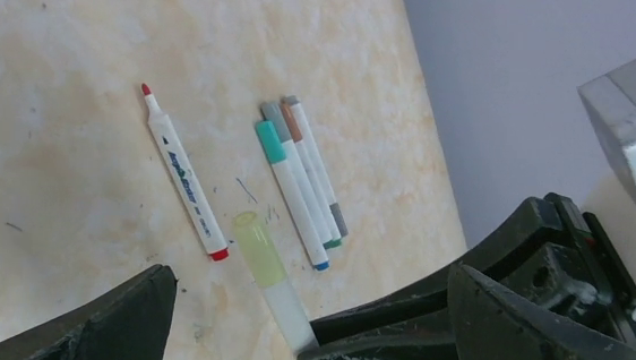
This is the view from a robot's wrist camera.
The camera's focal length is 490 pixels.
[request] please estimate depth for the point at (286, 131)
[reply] 36.7 cm, roughly.
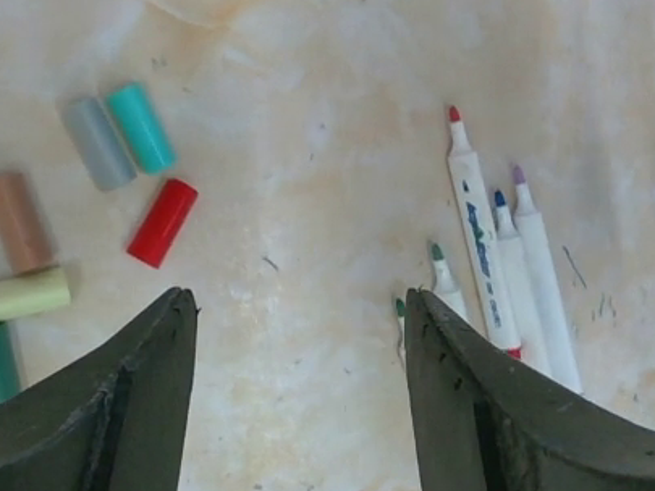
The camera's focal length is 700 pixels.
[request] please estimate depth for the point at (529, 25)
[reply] 31.1 cm, roughly.
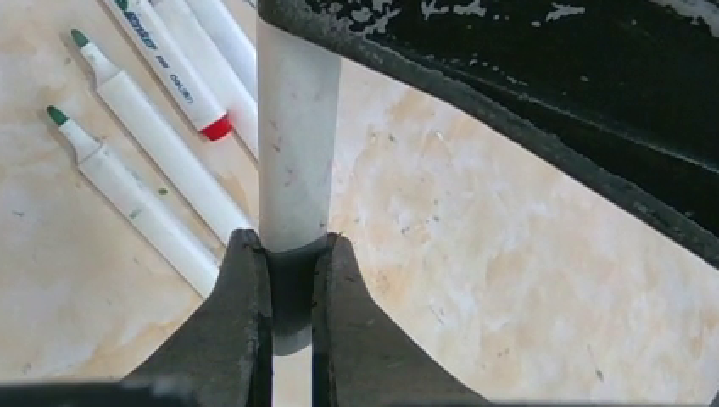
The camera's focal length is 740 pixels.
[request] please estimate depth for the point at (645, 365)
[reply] 43.4 cm, roughly.
